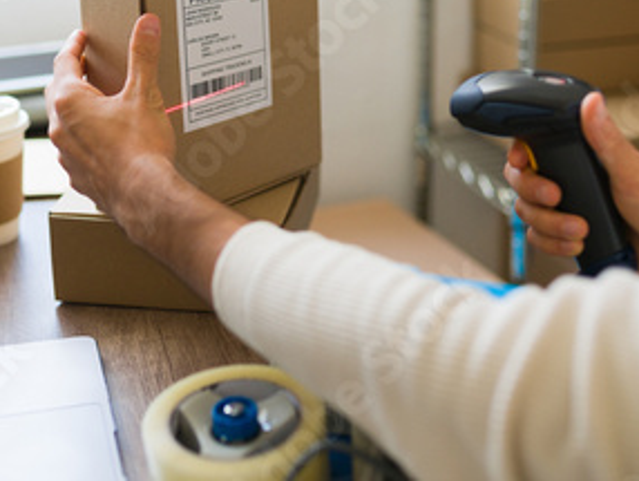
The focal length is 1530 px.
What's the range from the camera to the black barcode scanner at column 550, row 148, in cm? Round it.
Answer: That's 102 centimetres.
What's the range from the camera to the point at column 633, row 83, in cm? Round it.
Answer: That's 189 centimetres.
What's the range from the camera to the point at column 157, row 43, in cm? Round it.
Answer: That's 100 centimetres.
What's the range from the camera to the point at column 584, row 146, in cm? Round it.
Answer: That's 102 centimetres.
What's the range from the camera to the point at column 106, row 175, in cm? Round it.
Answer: That's 97 centimetres.
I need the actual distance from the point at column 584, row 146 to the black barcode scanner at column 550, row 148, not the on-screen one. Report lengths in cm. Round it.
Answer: Estimated: 2 centimetres.
